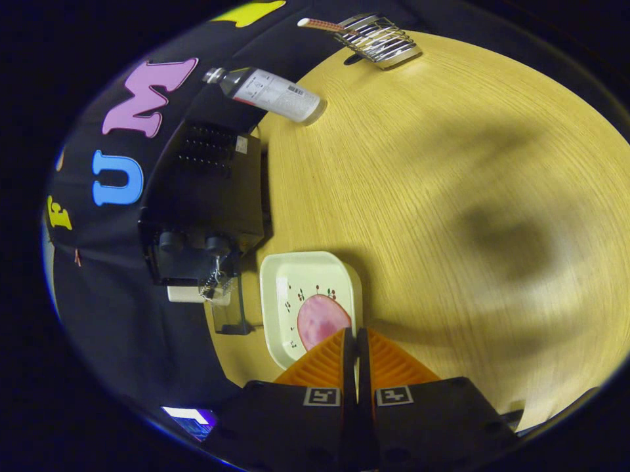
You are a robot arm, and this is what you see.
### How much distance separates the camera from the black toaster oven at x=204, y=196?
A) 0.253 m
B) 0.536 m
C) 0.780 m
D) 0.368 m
A) 0.253 m

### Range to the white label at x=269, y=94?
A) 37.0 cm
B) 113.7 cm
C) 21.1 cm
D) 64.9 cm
C) 21.1 cm

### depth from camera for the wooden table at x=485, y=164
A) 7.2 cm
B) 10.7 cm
B) 10.7 cm

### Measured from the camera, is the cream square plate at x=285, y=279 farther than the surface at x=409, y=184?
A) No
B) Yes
B) Yes

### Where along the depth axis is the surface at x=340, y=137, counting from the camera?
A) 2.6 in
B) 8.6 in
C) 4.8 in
B) 8.6 in

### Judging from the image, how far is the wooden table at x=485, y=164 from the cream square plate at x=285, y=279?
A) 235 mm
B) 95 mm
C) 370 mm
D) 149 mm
A) 235 mm

